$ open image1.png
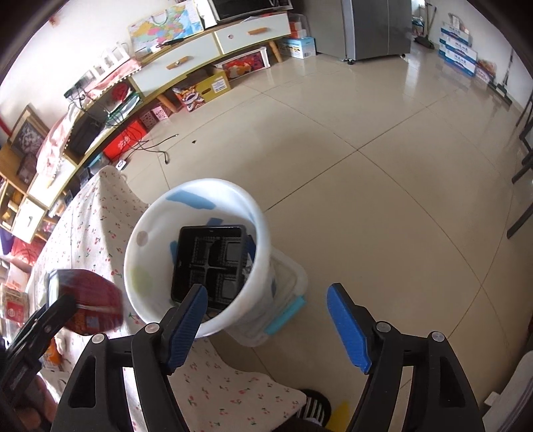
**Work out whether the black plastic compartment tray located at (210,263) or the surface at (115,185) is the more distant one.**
surface at (115,185)

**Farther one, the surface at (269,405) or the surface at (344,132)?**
surface at (344,132)

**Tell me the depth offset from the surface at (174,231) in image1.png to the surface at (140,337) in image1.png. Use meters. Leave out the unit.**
-0.227

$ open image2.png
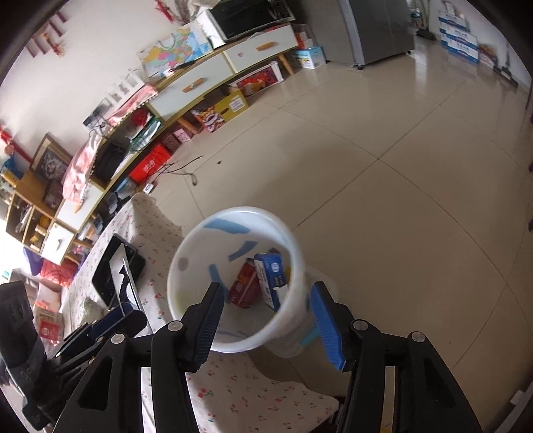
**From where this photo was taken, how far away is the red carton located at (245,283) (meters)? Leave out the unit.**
0.356

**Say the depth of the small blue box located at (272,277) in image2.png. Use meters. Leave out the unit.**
0.302

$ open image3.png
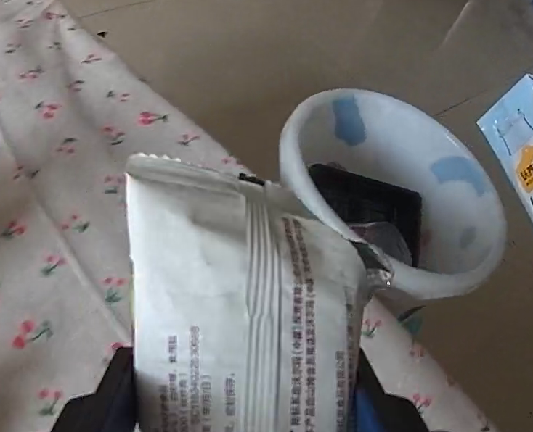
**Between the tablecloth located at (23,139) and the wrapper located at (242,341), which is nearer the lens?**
wrapper

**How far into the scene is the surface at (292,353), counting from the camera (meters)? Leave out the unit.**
0.095

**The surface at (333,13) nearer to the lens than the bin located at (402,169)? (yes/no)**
No.

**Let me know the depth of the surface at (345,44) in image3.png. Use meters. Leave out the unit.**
1.021

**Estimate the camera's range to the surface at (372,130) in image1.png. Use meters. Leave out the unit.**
0.614

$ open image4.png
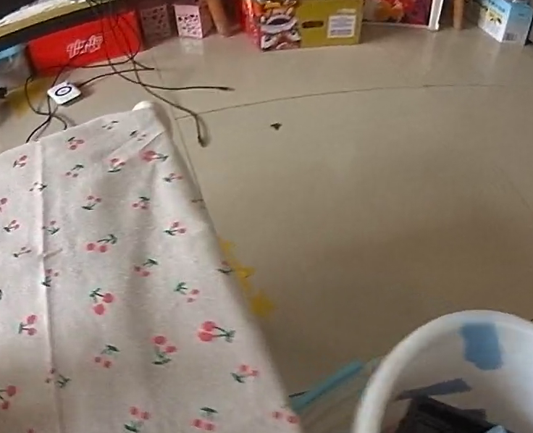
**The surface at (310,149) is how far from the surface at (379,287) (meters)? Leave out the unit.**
0.305

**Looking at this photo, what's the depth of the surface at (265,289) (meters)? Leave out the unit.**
0.614

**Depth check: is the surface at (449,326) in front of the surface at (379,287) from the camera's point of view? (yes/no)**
Yes.

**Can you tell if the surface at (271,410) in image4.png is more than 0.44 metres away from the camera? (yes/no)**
No.

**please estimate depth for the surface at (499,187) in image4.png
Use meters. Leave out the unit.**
0.790

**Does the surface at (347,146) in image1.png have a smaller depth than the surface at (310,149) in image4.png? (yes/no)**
Yes.

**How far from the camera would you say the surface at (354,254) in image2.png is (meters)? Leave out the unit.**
0.493

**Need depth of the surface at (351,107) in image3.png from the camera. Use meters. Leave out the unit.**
0.368

